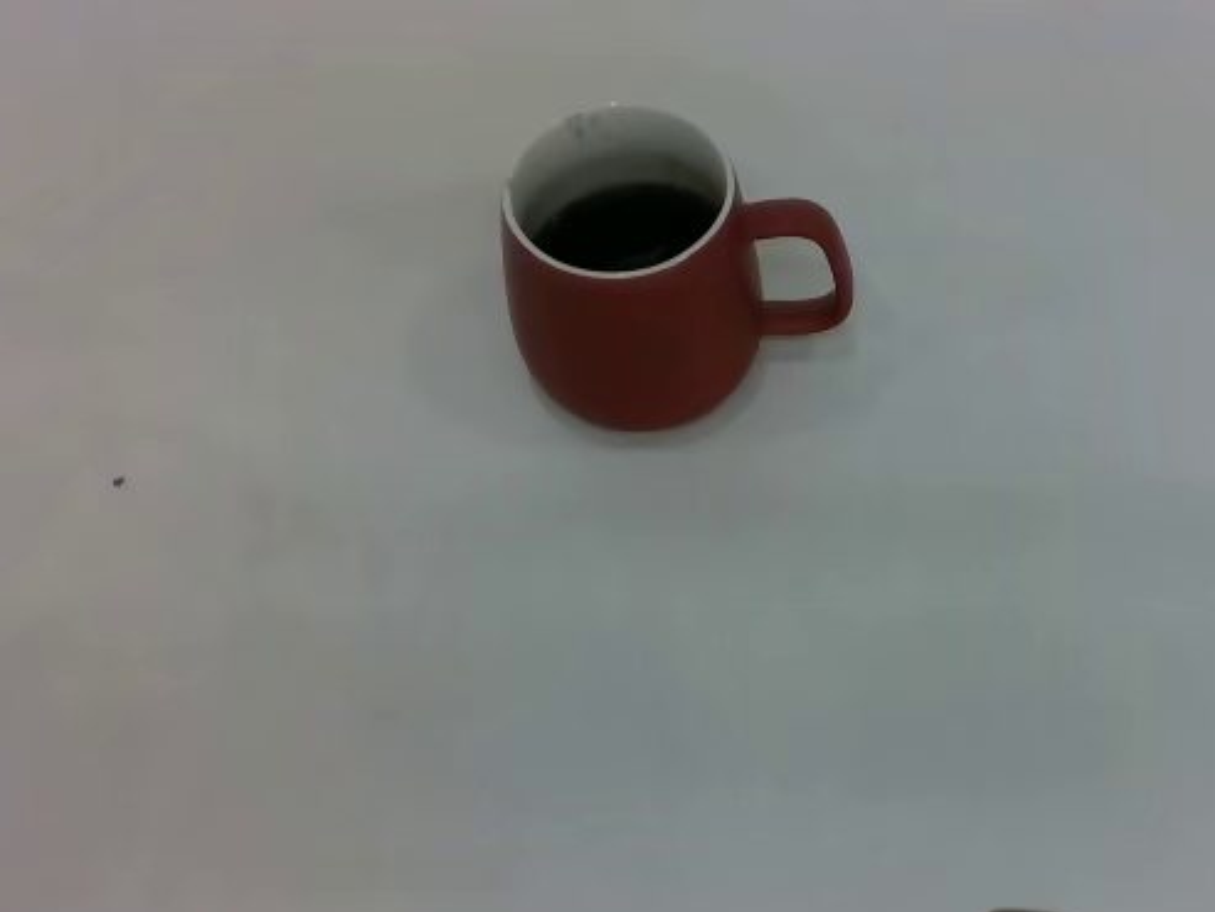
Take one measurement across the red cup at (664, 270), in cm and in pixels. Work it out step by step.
Actual size ~ 11.2 cm
Opposite edges: (564, 121), (739, 381)
Size in the image = sqrt((739 - 564)**2 + (381 - 121)**2) = 313 px
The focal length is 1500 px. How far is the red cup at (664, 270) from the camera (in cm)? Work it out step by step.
Distance = focal length * actual size / size in the image = 1500 * 11.2 / 313 = 53.7 cm
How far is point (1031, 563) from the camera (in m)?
0.544
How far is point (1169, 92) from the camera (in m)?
0.663
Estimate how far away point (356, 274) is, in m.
0.604
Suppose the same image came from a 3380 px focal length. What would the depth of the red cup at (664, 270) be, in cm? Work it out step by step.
Distance = focal length * actual size / size in the image = 3380 * 11.2 / 313 = 120.9 cm
